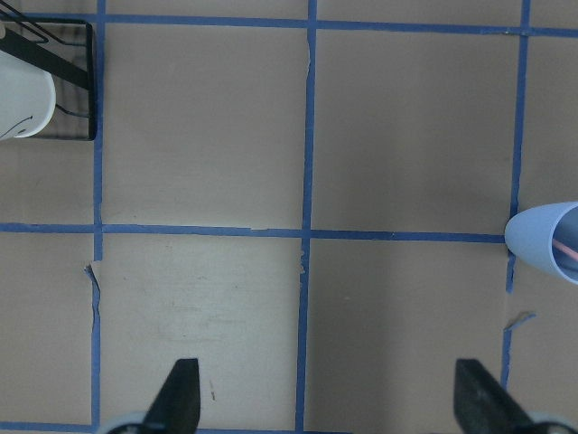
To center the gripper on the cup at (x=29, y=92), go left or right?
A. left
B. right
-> A. left
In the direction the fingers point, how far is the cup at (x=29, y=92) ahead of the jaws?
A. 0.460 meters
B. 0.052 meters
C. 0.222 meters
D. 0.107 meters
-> C. 0.222 meters
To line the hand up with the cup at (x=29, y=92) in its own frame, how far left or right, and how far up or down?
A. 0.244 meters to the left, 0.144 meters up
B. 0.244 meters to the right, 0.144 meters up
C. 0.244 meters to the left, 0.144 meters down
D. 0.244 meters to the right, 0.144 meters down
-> A. 0.244 meters to the left, 0.144 meters up
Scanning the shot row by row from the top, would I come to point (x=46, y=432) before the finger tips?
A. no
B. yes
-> A. no
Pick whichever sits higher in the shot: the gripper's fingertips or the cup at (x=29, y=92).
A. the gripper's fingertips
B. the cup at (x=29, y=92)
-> B. the cup at (x=29, y=92)
